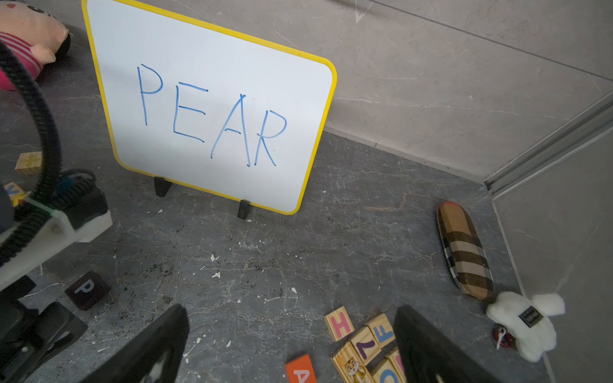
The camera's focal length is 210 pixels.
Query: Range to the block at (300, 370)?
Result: 0.253 m
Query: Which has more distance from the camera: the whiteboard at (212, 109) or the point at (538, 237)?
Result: The point at (538, 237)
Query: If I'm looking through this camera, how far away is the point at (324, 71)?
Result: 0.244 m
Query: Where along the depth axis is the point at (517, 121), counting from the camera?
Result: 0.431 m
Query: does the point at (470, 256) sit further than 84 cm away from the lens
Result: No
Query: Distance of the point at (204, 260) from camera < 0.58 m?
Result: Yes
